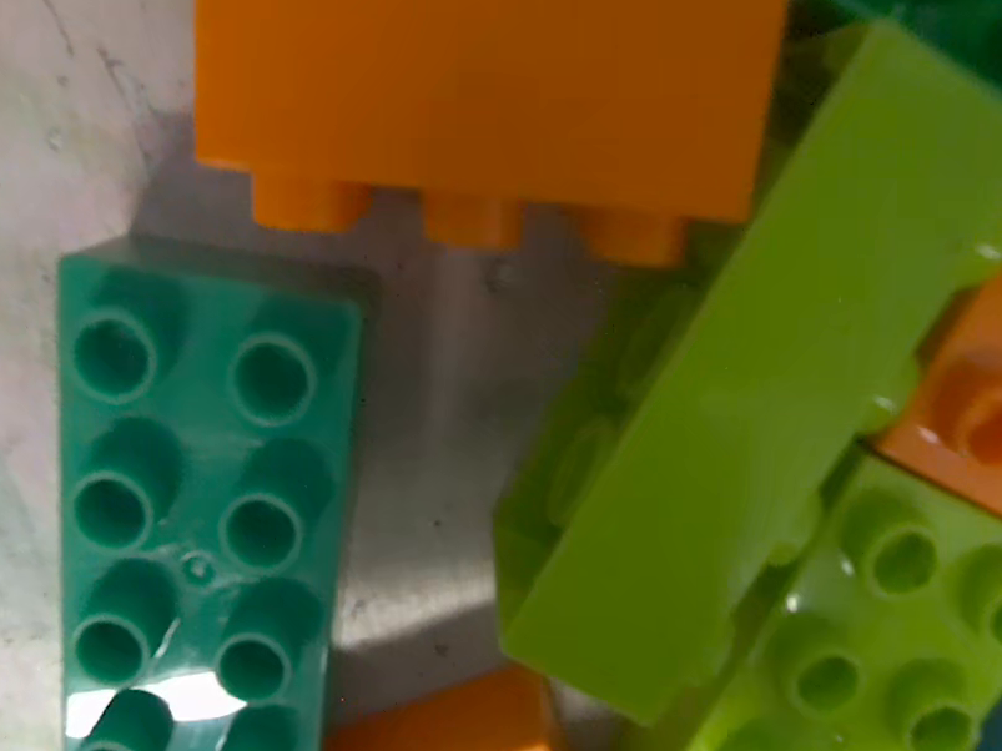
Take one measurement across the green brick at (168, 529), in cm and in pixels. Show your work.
Physical span ≈ 3.0 cm
Edge pixels: (61, 519), (341, 546)
Span in the image = √((341 - 61)² + (546 - 519)²) = 281 px
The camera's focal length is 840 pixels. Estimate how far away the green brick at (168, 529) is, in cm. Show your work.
Depth = focal length × physical span / span in the image = 840 × 3.0 / 281 = 9.0 cm
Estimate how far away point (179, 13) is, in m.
0.099
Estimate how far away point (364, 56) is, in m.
0.071
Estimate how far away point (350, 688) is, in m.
0.126
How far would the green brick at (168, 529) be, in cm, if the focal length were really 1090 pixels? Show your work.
Depth = focal length × physical span / span in the image = 1090 × 3.0 / 281 = 11.6 cm
